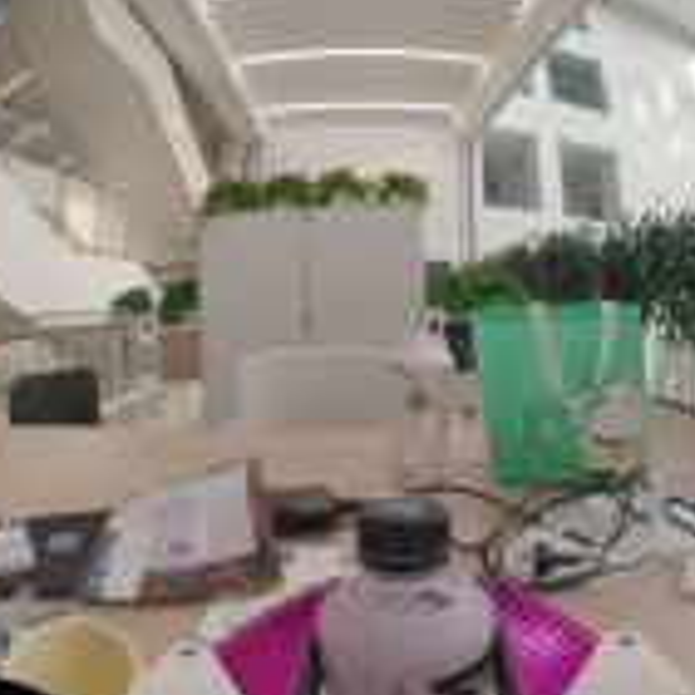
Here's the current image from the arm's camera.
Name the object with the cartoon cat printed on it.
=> A green tote bag
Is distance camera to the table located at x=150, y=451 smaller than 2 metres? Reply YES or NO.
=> YES
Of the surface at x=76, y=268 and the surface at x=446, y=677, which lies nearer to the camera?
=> That would be the surface at x=446, y=677.
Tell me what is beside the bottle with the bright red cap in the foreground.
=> The cap of the bottle in the foreground is black, not red, and magenta gripper fingers are on either side of it.
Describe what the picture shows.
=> A cluttered table in a bright indoor space with plants holds bottles, a bag, cables and a package, seen from between a gripper's magenta fingers.
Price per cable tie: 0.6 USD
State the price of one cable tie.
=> One cable tie costs 0.6 USD.
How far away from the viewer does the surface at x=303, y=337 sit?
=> It's about 3.02 metres away.
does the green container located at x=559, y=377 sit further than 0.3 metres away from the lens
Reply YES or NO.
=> YES
